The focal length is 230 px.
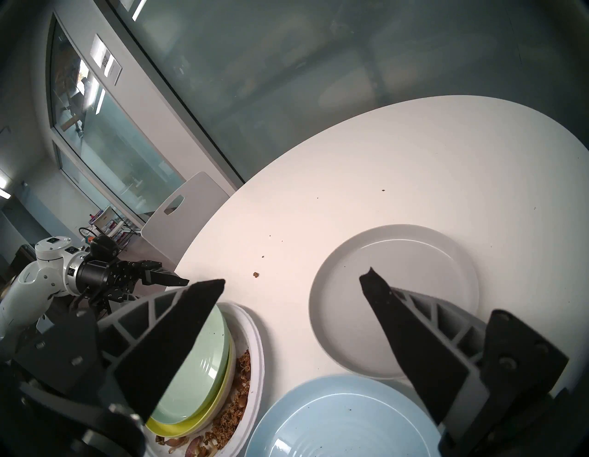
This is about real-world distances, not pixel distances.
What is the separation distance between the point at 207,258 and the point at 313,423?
0.43 metres

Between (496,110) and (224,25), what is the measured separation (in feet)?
3.04

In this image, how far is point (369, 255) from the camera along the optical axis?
0.30m

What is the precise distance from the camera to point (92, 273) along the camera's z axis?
0.31m

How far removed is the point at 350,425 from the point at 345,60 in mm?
894

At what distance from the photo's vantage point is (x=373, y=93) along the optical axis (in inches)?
28.59

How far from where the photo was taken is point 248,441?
19.2cm

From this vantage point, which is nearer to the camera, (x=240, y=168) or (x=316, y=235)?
(x=316, y=235)

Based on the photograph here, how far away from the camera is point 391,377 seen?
0.18m

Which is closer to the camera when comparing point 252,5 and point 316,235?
point 316,235

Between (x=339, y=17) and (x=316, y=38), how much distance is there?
105mm

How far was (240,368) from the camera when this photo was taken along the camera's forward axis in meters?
0.27

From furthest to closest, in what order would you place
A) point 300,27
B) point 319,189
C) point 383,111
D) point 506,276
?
point 300,27
point 383,111
point 319,189
point 506,276

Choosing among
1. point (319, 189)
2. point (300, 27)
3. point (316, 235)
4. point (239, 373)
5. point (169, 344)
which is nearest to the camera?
point (169, 344)

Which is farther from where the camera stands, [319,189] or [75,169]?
[75,169]

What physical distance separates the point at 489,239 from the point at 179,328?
0.31 meters

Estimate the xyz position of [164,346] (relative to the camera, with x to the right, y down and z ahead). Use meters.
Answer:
(-0.042, 0.040, 0.067)

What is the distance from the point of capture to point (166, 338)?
0.225 ft

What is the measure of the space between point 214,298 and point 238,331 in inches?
9.75

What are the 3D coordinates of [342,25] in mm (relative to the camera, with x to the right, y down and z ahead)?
(158, -612, 603)

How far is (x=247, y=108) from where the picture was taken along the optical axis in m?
0.99

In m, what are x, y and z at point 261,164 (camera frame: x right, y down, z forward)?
(-0.162, -0.327, 1.230)

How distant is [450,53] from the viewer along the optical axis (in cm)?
50.6
